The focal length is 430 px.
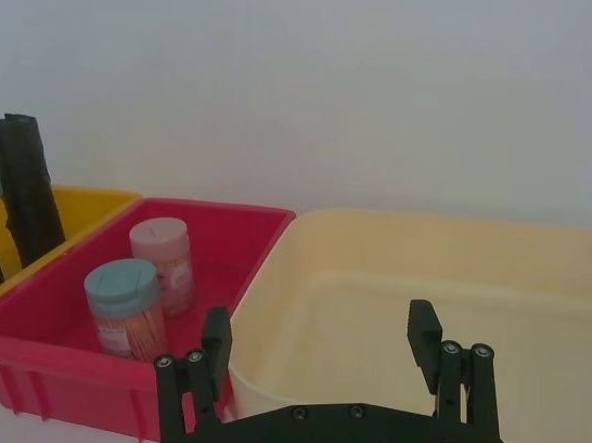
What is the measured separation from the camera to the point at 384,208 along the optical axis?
0.488 metres

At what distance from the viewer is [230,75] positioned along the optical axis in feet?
1.554

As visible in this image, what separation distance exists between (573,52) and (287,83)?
0.277 m

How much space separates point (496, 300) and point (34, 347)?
0.378 metres

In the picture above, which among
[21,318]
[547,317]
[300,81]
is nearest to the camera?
[21,318]

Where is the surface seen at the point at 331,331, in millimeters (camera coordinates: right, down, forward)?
(31, 97, 375)

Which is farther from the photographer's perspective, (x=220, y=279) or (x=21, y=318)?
(x=220, y=279)

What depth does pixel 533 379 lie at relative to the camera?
320 mm

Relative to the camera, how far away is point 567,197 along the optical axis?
445 millimetres

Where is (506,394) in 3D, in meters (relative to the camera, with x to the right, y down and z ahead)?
(0.155, 0.128, 0.309)

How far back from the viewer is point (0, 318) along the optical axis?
297mm

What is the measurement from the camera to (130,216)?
432 mm

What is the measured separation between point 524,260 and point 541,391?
0.129m

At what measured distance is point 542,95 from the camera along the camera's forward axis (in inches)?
16.14

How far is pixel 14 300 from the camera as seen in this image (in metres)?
0.307

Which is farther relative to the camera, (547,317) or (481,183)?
(481,183)

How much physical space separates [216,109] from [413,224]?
0.258m

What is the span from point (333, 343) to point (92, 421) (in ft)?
0.618

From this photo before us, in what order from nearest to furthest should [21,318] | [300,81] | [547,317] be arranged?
[21,318] < [547,317] < [300,81]

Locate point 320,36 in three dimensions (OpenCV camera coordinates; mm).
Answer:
(25, -190, 434)

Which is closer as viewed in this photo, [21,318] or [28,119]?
[21,318]

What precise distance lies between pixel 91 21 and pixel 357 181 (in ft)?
1.143

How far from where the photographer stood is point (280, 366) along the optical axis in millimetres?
338
